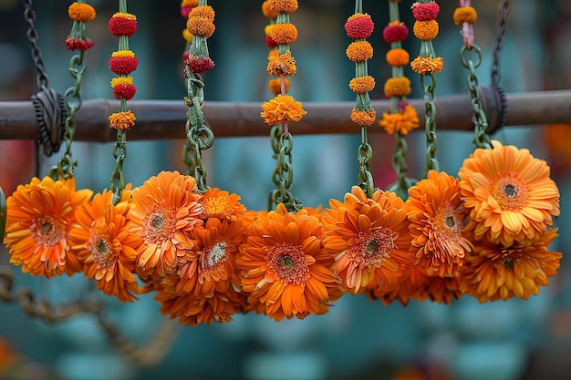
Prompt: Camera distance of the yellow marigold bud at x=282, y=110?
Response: 104.0 cm.

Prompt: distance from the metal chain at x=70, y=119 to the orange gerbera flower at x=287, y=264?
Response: 30.3 cm.

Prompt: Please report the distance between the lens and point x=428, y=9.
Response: 110.9 cm.

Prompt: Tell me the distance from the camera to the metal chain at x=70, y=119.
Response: 115.9 cm.

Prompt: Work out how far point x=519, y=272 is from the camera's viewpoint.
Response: 108.4 cm.

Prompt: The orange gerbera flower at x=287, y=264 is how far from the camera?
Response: 103.5 cm.

